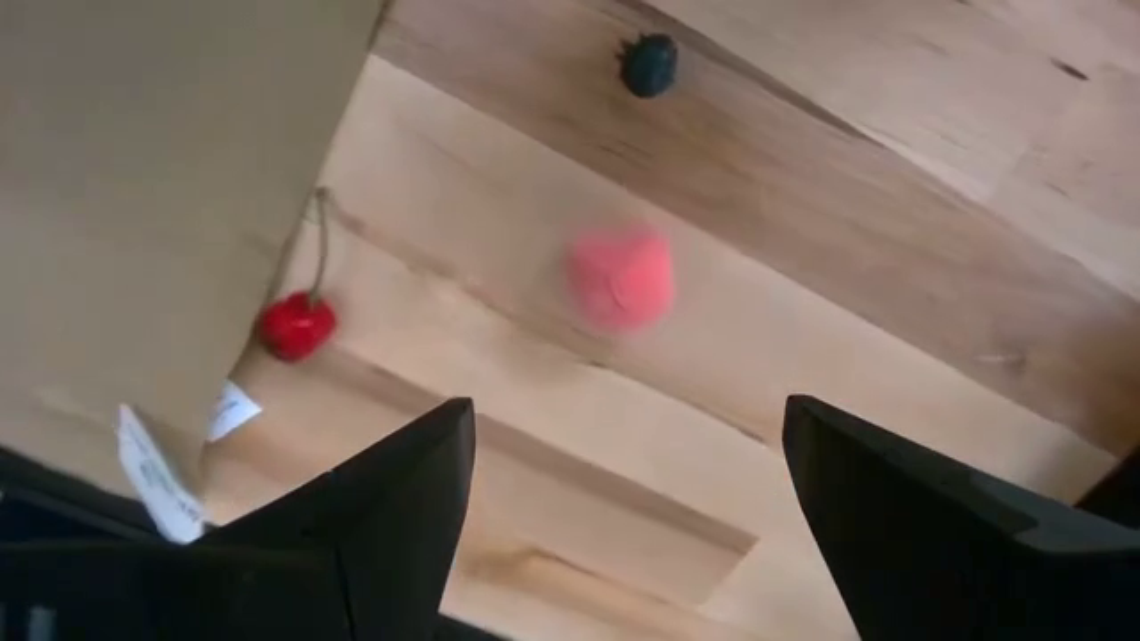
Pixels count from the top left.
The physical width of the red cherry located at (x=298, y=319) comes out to 0.021 m.
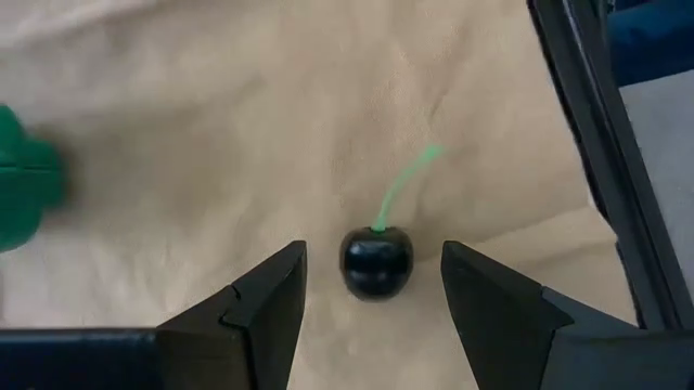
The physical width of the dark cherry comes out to 0.023 m.
